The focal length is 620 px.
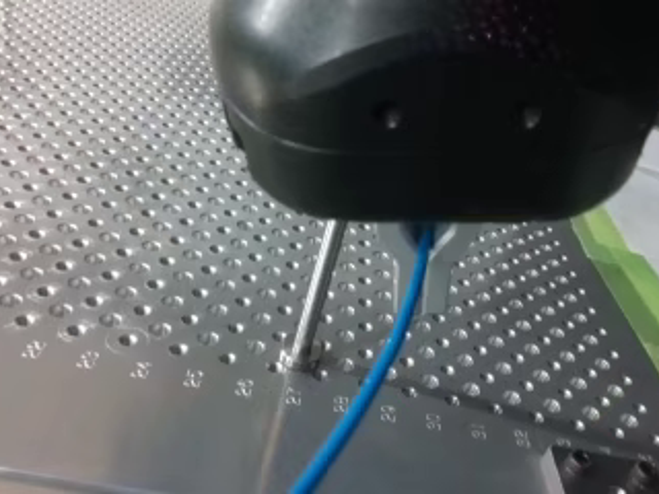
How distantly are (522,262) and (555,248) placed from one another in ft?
0.148

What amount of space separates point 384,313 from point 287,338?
2.30 inches

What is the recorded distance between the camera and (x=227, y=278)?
0.312 m

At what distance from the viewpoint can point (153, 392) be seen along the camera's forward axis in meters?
0.240

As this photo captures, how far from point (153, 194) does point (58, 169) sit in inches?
2.07

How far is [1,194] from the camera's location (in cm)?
33.3

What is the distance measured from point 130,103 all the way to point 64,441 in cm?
30.3

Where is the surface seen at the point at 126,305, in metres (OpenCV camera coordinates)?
(-0.088, 0.026, 0.279)

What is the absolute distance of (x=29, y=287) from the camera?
0.275 meters

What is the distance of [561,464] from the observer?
0.247 metres

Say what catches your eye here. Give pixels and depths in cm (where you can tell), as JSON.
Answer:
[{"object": "thin upright post", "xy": [318, 295], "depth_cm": 25.4}, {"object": "blue cable", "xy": [379, 375]}]

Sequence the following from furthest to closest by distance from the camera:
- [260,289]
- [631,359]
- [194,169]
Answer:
[194,169], [631,359], [260,289]

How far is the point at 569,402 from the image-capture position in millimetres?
289

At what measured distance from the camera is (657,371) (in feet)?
1.073

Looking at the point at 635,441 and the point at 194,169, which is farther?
the point at 194,169

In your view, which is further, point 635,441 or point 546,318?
point 546,318

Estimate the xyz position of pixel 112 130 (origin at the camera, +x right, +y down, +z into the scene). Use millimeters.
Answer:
(-140, -75, 421)

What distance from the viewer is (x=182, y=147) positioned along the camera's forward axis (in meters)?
0.423
